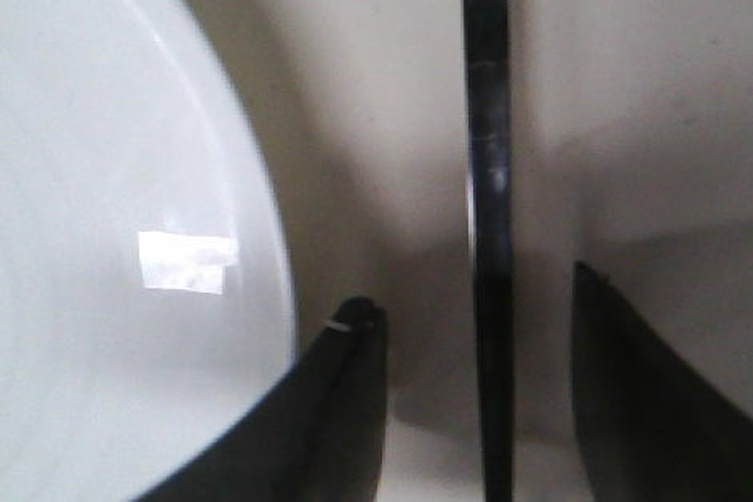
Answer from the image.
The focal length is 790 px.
Can you tell me the distance from the gripper's fingers to the plate located at (130,317)?
About 6.2 cm straight-line.
Can you tell me the distance from the gripper's fingers to the thin metal utensil located at (482,96)?
About 4.0 cm straight-line.
